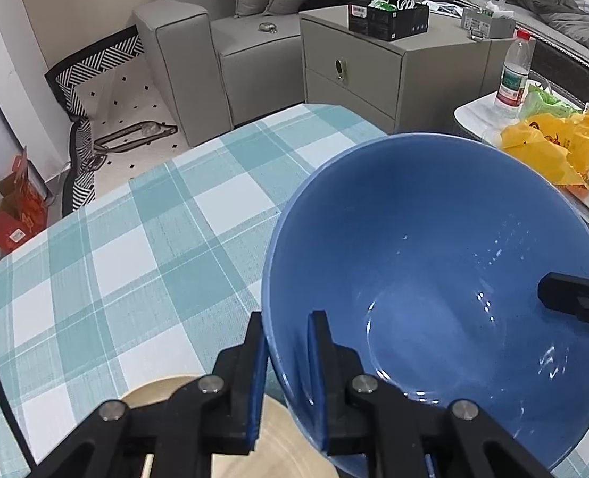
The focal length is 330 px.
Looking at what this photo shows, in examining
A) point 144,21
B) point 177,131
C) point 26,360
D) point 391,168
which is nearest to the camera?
point 391,168

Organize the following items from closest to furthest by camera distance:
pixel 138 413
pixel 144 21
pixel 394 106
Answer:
pixel 138 413 < pixel 394 106 < pixel 144 21

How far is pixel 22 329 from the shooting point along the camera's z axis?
289 millimetres

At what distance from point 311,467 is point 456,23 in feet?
3.522

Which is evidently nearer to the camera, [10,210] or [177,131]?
[10,210]

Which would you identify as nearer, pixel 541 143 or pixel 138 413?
pixel 138 413

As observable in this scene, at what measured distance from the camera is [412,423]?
64mm

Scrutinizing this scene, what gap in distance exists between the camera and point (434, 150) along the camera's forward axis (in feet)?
0.529

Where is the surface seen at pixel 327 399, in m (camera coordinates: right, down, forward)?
(0.009, 0.041, 0.077)

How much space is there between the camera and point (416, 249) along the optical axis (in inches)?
7.12

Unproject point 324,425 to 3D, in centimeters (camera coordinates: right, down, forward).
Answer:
(0.7, 4.6, 7.1)

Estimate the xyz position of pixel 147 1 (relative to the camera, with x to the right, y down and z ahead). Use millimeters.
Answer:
(-739, -1203, 1200)

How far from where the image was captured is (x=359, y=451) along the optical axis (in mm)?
67

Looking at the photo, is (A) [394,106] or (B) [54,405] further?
(A) [394,106]

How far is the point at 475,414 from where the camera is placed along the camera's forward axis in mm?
63

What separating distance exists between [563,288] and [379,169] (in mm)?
114

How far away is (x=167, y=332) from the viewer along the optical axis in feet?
0.946

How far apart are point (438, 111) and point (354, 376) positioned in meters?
0.837

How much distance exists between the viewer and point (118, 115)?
1.496m

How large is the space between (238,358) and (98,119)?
6.200ft

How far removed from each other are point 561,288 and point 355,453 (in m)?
0.125

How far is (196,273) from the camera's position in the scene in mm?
327

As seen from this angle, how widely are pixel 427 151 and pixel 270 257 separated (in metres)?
0.105
